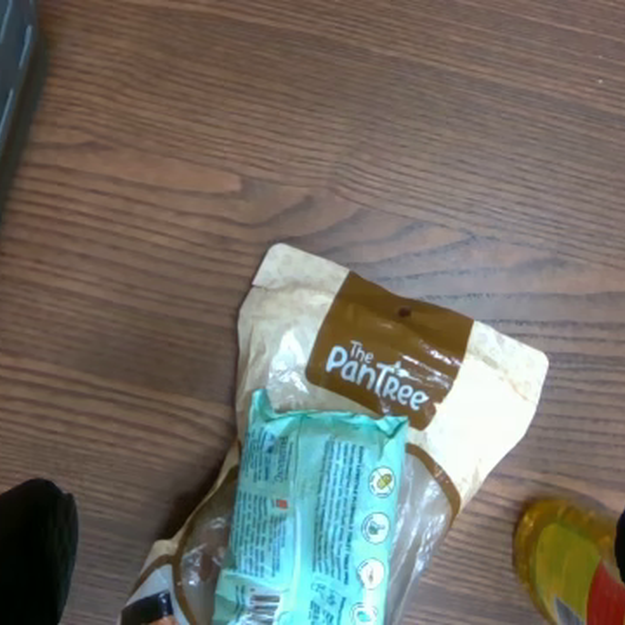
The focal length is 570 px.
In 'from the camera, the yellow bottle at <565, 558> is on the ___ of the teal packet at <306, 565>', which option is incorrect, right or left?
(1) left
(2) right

(1) left

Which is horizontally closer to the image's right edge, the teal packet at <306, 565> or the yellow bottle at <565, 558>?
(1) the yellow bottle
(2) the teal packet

(1) the yellow bottle

